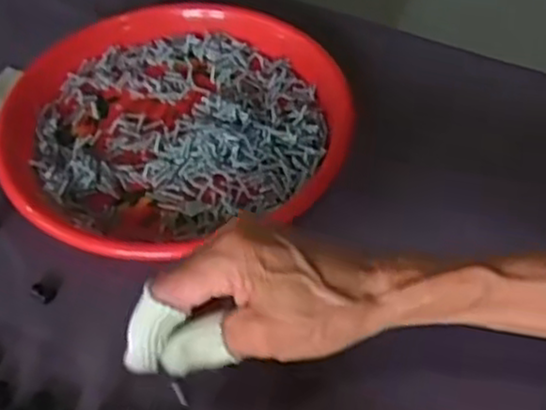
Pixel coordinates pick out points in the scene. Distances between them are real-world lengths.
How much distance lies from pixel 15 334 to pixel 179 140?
16.5 cm

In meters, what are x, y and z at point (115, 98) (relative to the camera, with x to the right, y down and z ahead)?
(-0.117, -0.079, 0.551)

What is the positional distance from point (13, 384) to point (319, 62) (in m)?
0.302

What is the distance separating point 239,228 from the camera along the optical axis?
0.326m

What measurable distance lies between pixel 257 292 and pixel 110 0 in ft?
1.298

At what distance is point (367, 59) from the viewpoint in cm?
61.2

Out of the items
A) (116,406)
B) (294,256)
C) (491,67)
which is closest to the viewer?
(294,256)

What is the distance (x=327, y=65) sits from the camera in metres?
0.545

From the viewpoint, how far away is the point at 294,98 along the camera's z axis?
544 millimetres

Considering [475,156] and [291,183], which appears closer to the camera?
[291,183]

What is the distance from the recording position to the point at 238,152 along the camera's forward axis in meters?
0.501

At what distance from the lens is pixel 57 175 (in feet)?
1.597

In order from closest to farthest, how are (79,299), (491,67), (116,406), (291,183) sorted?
(116,406) < (79,299) < (291,183) < (491,67)

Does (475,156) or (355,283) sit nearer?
(355,283)

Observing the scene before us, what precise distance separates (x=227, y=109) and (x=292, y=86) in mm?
63

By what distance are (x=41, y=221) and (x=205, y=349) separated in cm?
17.0

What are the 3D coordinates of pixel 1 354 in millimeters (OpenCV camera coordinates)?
(-154, 85, 427)

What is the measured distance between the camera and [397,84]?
0.607m

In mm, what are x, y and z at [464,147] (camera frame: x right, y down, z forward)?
(154, -46, 586)

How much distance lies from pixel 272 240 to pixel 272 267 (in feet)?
0.042

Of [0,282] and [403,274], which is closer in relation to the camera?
[403,274]

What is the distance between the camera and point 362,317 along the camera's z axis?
0.329 metres

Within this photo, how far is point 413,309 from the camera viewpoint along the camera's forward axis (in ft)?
1.099
